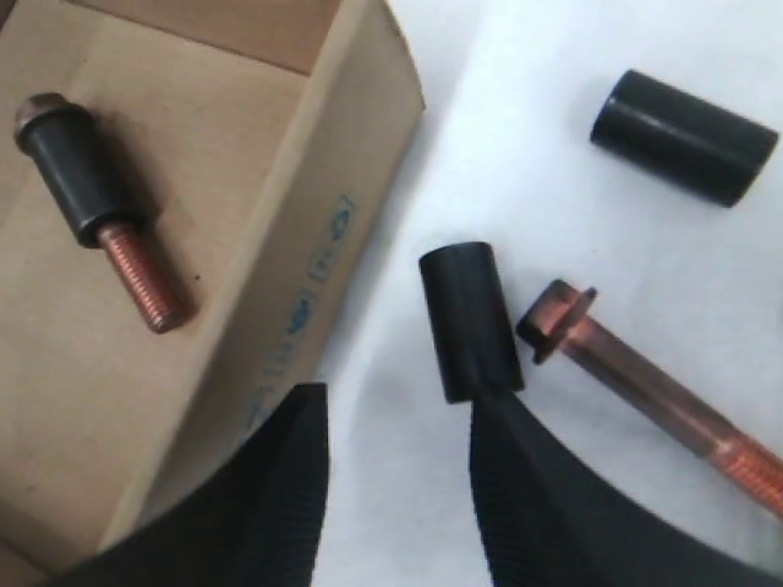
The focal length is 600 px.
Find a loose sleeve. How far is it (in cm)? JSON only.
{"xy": [467, 321], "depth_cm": 13.2}
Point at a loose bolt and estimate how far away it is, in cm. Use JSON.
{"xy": [649, 391], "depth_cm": 11.9}
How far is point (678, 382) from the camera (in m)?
0.120
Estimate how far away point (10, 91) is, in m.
0.176
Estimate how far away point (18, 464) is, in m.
0.155
